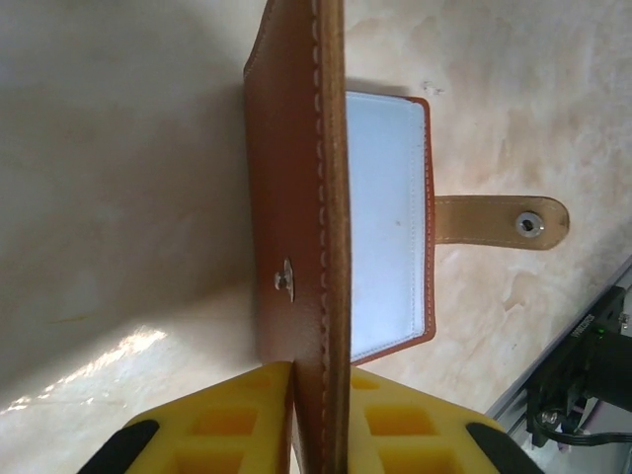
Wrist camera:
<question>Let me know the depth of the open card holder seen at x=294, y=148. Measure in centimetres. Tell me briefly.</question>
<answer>In camera coordinates, the open card holder seen at x=294, y=148 has a depth of 7.2 cm.</answer>
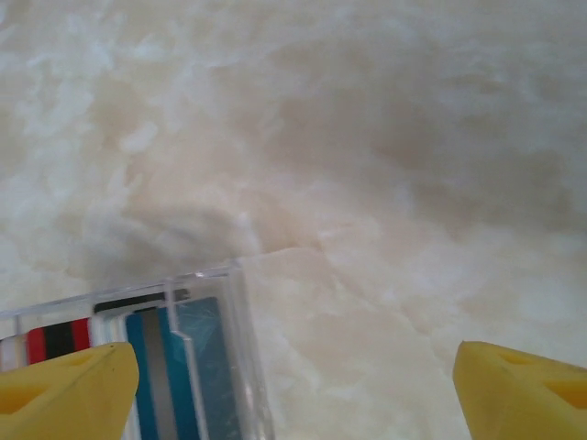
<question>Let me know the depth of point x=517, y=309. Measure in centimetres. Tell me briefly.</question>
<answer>In camera coordinates, point x=517, y=309 has a depth of 17.4 cm.</answer>
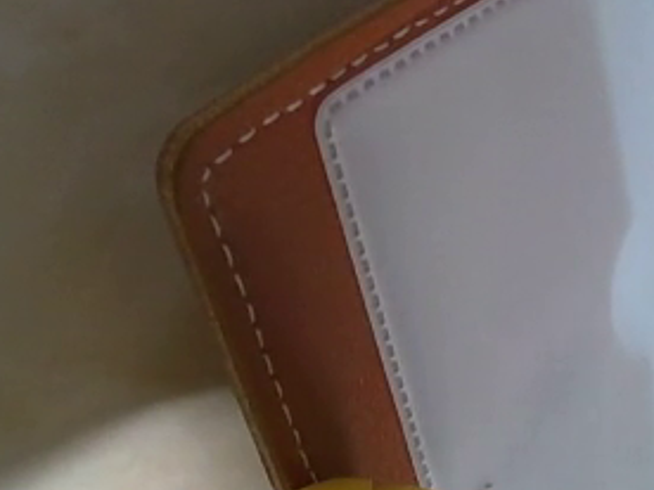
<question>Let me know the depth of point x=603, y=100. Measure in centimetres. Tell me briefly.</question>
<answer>In camera coordinates, point x=603, y=100 has a depth of 11.5 cm.</answer>
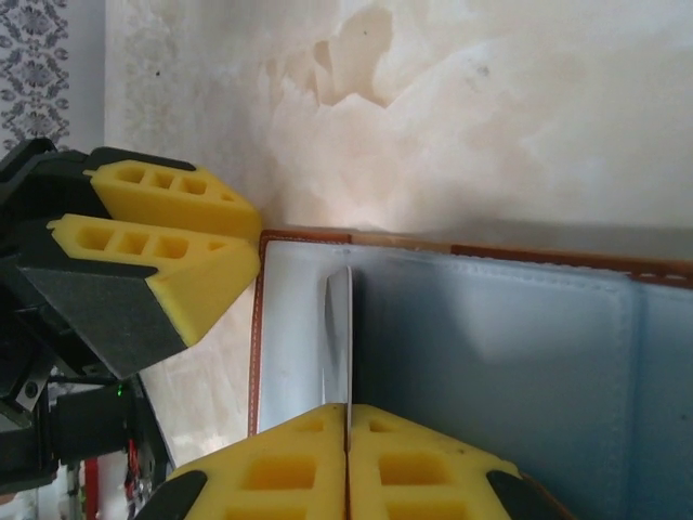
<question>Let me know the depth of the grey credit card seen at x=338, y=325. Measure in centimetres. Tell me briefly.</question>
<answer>In camera coordinates, the grey credit card seen at x=338, y=325 has a depth of 12.1 cm.</answer>
